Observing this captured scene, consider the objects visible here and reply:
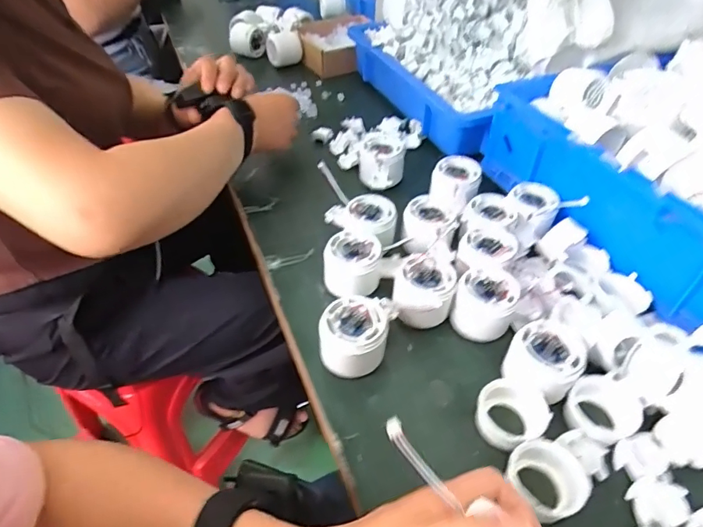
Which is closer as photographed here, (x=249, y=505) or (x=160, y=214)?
(x=249, y=505)

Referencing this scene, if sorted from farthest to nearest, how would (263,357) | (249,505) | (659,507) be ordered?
(263,357) > (659,507) > (249,505)

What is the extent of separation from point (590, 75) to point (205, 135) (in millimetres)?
481

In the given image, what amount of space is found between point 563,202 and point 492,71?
0.289m

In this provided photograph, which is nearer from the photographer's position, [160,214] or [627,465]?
[627,465]

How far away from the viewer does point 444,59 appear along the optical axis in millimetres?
748

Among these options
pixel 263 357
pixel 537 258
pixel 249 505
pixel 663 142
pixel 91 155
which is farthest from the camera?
pixel 263 357

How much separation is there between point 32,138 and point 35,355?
14.81 inches

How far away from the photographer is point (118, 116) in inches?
23.42

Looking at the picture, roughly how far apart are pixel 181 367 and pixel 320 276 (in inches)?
12.46

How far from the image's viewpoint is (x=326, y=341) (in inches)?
15.84

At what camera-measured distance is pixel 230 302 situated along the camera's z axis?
0.672m

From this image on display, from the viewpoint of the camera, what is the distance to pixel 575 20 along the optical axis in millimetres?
591

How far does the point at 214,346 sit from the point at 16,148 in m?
0.389

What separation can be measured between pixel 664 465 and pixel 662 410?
42mm

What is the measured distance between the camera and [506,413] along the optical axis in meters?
0.407

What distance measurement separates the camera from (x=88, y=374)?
652mm

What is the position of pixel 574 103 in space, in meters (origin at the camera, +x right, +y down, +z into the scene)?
(0.275, -0.198, 0.571)

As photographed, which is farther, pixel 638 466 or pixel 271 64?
pixel 271 64

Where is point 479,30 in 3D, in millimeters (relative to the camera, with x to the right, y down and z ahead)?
(207, -378, 750)

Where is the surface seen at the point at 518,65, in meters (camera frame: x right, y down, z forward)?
(0.245, -0.290, 0.679)

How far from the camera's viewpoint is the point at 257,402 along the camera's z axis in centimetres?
86.7

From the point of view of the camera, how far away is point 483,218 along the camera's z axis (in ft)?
1.717
